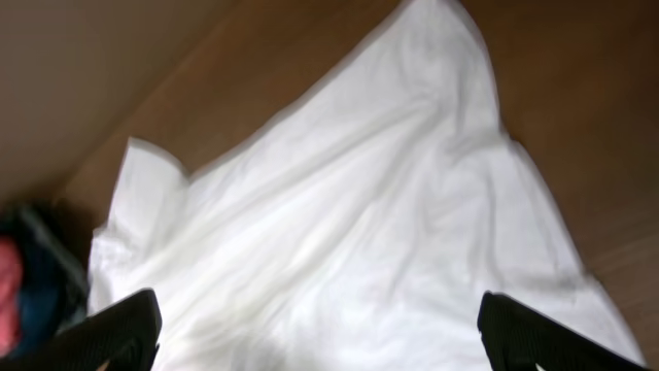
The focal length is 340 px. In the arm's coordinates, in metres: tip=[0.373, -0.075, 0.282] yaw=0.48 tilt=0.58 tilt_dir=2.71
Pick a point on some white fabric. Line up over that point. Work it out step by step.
White fabric: pixel (321, 256)
Going straight down, the gripper lands at: (426, 221)
Gap right in the picture ≈ -0.125 m
Gap up in the picture ≈ -0.048 m
Picture right, in the arm's axes = (cos(yaw), sin(yaw)) = (cos(0.48), sin(0.48)) = (0.887, 0.462)
Picture up, in the arm's axes = (-sin(yaw), cos(yaw)) = (-0.462, 0.887)
Move = gap right × picture right + gap up × picture up = -0.125 × (0.887, 0.462) + (-0.048) × (-0.462, 0.887) = (-0.089, -0.100) m
Target = tip + move = (0.373, -0.075) + (-0.089, -0.100) = (0.284, -0.175) m
Length of the move = √((-0.089)² + (-0.100)²) = 0.134 m
Already lined up (within 0.02 m)? 0.134 ≥ 0.02, so no
